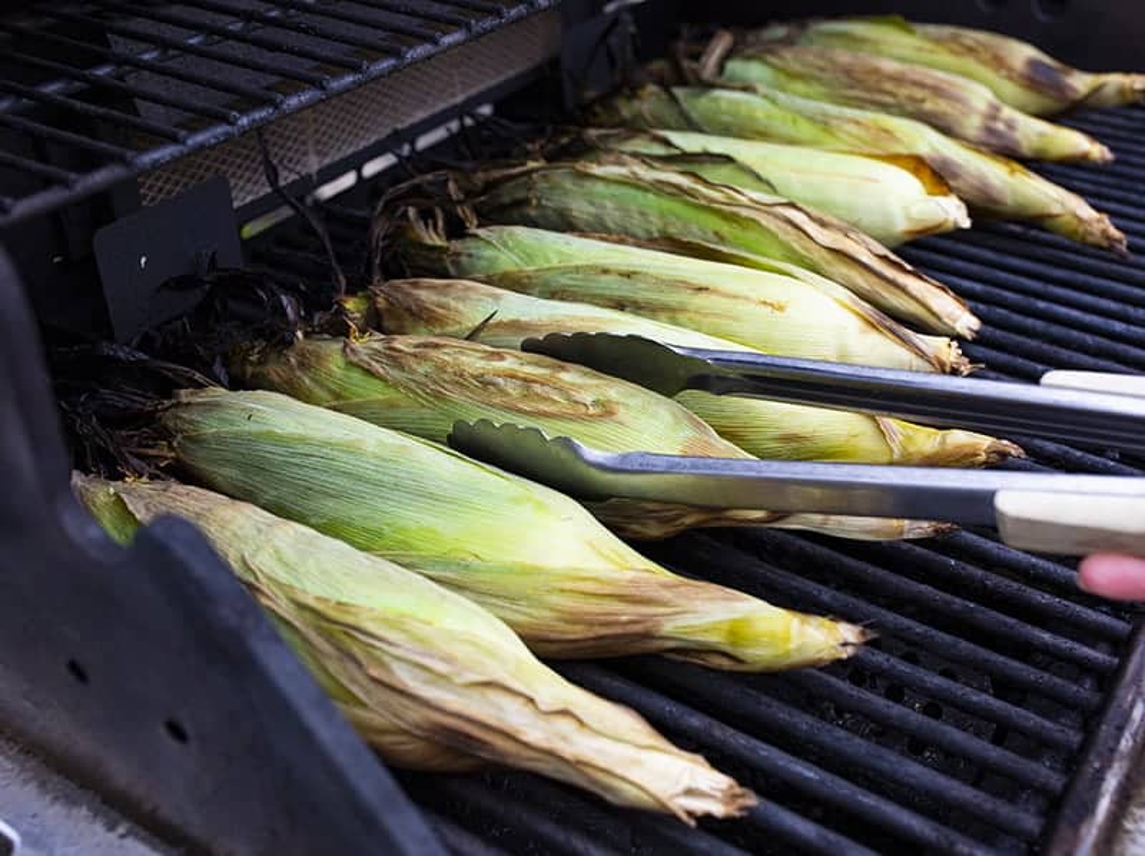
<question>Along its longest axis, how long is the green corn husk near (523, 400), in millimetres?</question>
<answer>I make the green corn husk near (523, 400) about 242 mm.</answer>
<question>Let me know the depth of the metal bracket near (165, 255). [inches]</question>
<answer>Estimated at 29.4 in.</answer>
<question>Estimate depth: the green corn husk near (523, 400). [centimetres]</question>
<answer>Its depth is about 66.8 cm.</answer>
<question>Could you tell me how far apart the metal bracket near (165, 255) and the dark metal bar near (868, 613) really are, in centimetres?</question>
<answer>roughly 29.7 cm</answer>
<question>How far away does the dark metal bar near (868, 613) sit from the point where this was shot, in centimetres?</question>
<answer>About 64.2 cm.</answer>
